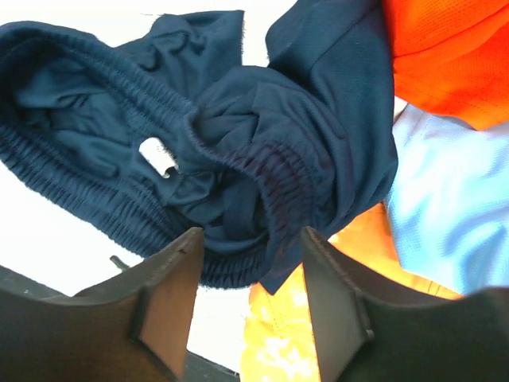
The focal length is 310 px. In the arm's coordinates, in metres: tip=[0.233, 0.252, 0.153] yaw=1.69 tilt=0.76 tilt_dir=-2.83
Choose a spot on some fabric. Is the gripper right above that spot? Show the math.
Fabric: at (278, 149)
Spot straight below the gripper: (266, 216)
Gap right in the picture: about 0.010 m
Gap up in the picture: about 0.040 m
Picture right, in the arm's axes = (cos(yaw), sin(yaw)) = (cos(1.69), sin(1.69)) = (-0.119, 0.993)
Picture up, in the arm's axes = (-sin(yaw), cos(yaw)) = (-0.993, -0.119)
Move = gap right * picture right + gap up * picture up = 0.010 * (-0.119, 0.993) + 0.040 * (-0.993, -0.119) = (-0.041, 0.005) m
Target = tip + move = (0.233, 0.252) + (-0.041, 0.005) = (0.192, 0.257) m
Distance to move = sqrt((-0.041)^2 + 0.005^2) = 0.041 m
Lined up (within 0.02 m)? 0.041 >= 0.02, so no
